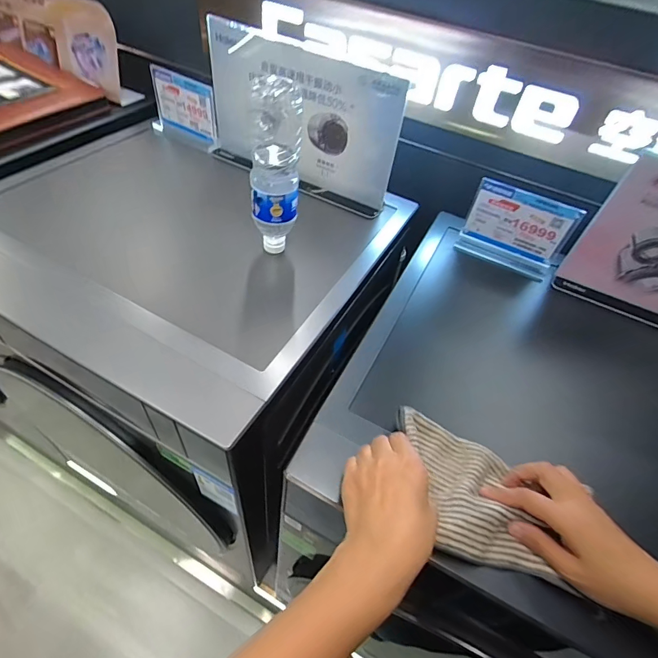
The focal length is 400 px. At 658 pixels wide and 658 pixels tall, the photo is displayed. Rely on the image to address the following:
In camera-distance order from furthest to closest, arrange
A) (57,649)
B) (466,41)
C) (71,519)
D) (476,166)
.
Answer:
1. (71,519)
2. (57,649)
3. (476,166)
4. (466,41)

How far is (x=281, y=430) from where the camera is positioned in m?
0.562

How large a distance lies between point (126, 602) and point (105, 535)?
215 millimetres

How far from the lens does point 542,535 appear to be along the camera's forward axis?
35.4cm

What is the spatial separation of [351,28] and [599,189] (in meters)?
0.506

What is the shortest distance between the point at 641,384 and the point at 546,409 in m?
0.193

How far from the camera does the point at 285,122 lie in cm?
48.5

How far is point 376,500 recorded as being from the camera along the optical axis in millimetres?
313

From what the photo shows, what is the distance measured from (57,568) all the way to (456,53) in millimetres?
1694

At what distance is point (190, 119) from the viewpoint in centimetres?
79.9

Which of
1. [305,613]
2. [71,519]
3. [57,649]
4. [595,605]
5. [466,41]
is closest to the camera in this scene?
[305,613]

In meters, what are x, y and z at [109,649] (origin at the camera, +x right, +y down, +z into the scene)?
(-0.621, 0.907, 1.135)

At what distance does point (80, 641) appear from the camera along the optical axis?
114.5 centimetres

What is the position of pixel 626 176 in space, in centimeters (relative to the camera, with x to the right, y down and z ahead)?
(38.3, -19.6, 51.6)

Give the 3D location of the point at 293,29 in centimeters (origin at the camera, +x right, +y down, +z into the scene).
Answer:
(-6.7, -57.0, 76.1)

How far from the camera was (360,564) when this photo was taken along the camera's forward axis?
28.1cm

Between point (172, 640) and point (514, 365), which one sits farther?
point (172, 640)

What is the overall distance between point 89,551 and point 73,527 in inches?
3.95

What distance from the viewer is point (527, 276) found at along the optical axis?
2.107ft

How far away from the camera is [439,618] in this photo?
44.0 centimetres

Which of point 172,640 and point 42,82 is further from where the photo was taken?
point 172,640

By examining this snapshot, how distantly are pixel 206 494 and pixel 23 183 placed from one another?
621mm

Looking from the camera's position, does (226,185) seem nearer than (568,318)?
No
